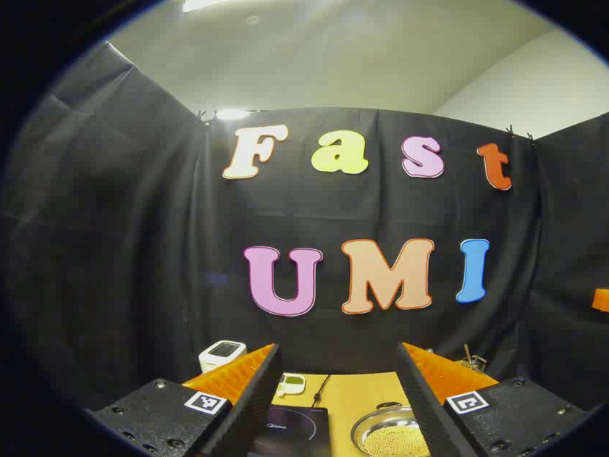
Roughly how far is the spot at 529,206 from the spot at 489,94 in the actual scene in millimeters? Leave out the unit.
1054
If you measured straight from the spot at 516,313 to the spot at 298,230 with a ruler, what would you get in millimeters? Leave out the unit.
1076
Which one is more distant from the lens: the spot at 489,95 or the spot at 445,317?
spot at 489,95
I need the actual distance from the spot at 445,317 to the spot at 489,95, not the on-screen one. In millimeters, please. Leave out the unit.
1677
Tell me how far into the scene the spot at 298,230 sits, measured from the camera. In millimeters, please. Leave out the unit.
845
